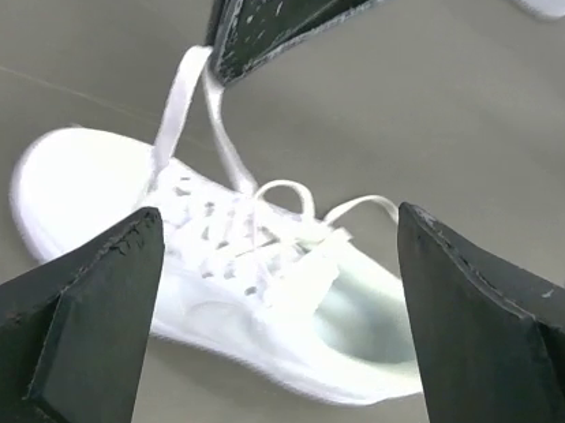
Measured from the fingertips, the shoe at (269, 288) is 14 cm away.
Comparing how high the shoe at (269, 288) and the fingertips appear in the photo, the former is lower.
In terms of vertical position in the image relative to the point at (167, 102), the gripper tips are further down.
